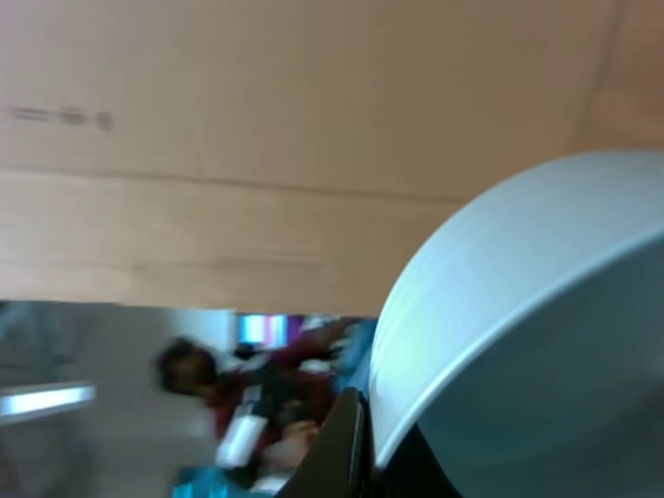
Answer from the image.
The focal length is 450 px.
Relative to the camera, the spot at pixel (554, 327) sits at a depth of 4.7 inches.
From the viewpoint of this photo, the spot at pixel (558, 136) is 16.8 inches away.
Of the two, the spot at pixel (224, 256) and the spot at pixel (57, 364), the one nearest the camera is the spot at pixel (224, 256).
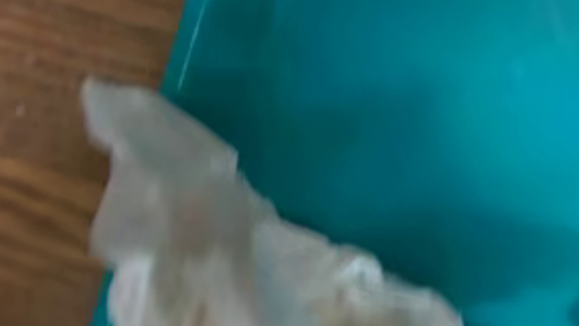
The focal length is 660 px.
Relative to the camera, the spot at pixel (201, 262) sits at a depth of 5.3 inches.
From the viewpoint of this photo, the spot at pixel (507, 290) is 6.5 inches away.
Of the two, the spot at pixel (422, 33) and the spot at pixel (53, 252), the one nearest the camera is the spot at pixel (422, 33).
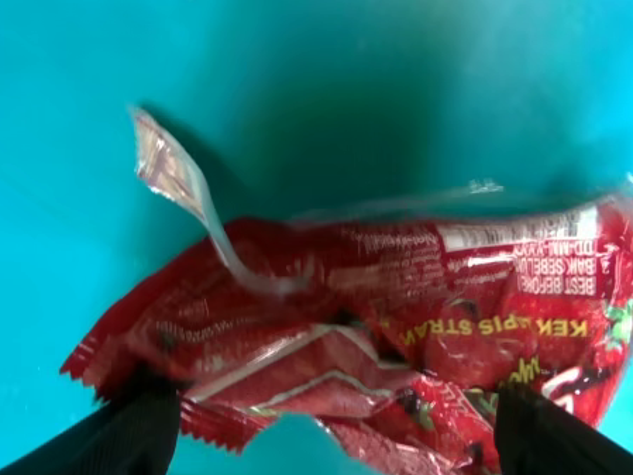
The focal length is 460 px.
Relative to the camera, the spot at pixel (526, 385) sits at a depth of 3.7 inches.
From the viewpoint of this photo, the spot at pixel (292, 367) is 3.6 inches away.
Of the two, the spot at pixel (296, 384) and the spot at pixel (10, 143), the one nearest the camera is the spot at pixel (296, 384).
